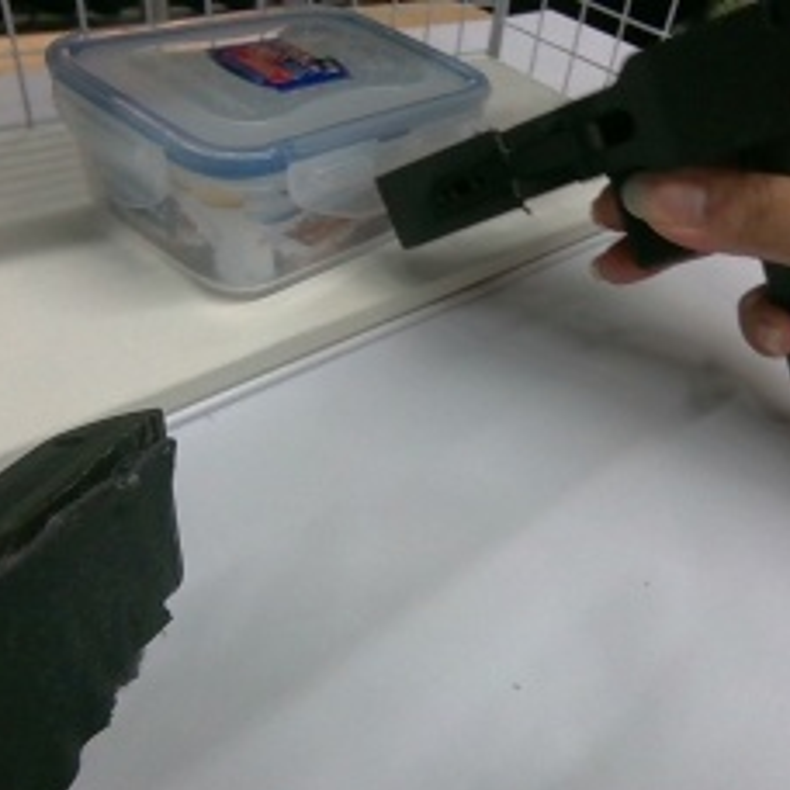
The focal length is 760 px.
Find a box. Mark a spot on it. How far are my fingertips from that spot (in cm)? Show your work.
Where the fingertips would meet: pixel (538, 466), depth ≈ 11.4 cm
Box: pixel (244, 116), depth ≈ 21.5 cm
Forward = object depth - fingertip depth = 21.5 - 11.4 = 10.1 cm
Right of the fingertips ≈ -7.6 cm
Down from the fingertips ≈ -9.4 cm
Total distance = √(forward² + right² + down²) = √(10.1² + (-7.6)² + (-9.4)²) = 15.8 cm
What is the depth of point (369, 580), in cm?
18.6
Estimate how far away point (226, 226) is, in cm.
21.7
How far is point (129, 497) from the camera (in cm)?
7.9
